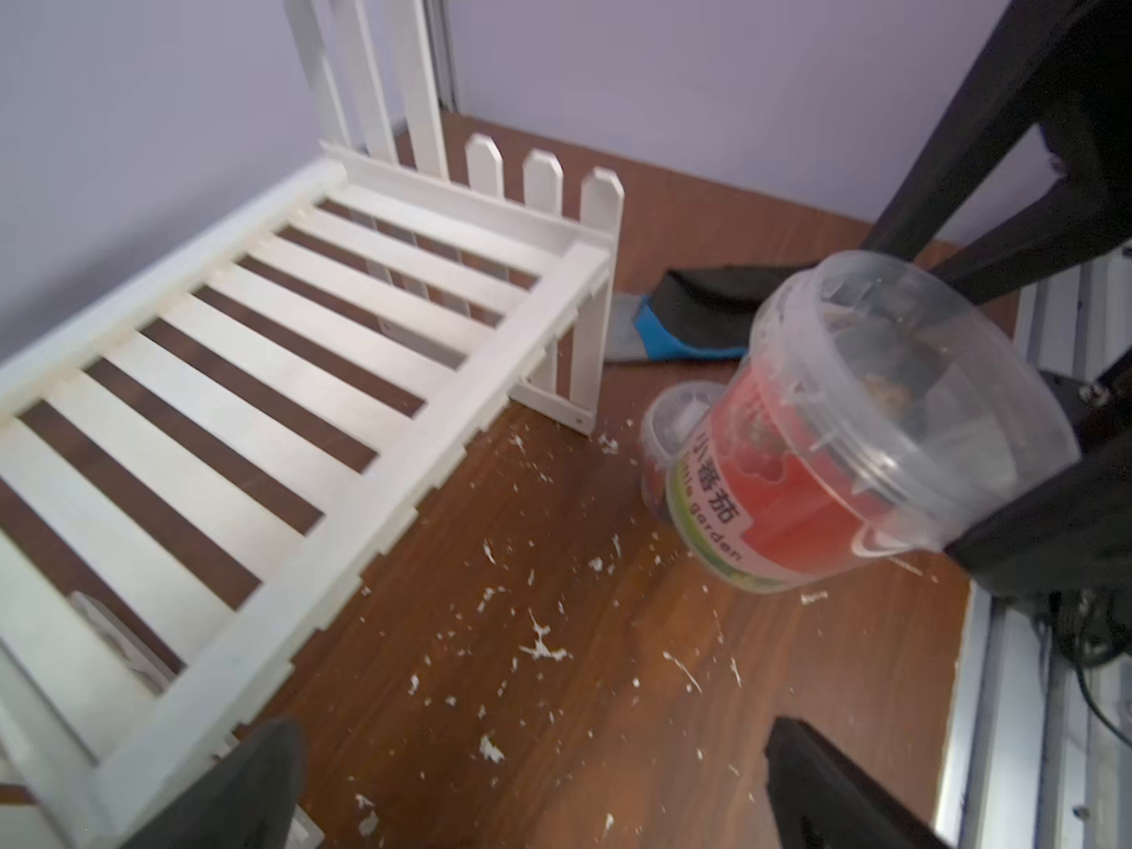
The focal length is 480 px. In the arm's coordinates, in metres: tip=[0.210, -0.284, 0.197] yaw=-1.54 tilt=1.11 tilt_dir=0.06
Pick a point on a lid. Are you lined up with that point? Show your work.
Lid: at (893, 437)
Going straight down, the gripper lands at: (539, 798)
Gap right in the image ≈ 0.068 m
Gap up in the image ≈ 0.037 m
Image right, in the arm's axes = (cos(yaw), sin(yaw)) = (cos(-1.54), sin(-1.54)) = (0.031, -1.000)
Image up, in the arm's axes = (-sin(yaw), cos(yaw)) = (1.000, 0.031)
Move = gap right × image right + gap up × image up = 0.068 × (0.031, -1.000) + 0.037 × (1.000, 0.031) = (0.039, -0.067) m
Target = tip + move = (0.210, -0.284) + (0.039, -0.067) = (0.249, -0.351) m
Distance to move = √(0.039² + (-0.067)²) = 0.078 m
Lined up (within 0.02 m)? 0.078 ≥ 0.02, so no
